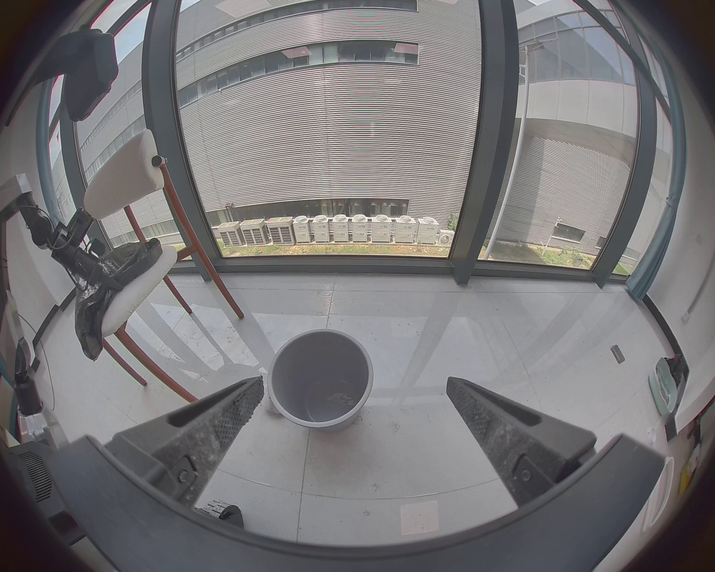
How far does point 381,250 lie from the point of view of this shot?
[A] 108.5 cm [B] 185.8 cm

A

Depth of point 232,188 from the viewer?
[A] 54.0 cm [B] 89.4 cm [C] 148.0 cm

B

i need the depth for point 239,169
[A] 8.7 cm [B] 39.4 cm [C] 84.0 cm [D] 18.5 cm

C

What's the range from the camera to point 323,458?
[A] 189.0 cm [B] 90.1 cm [C] 42.9 cm [D] 20.4 cm

C

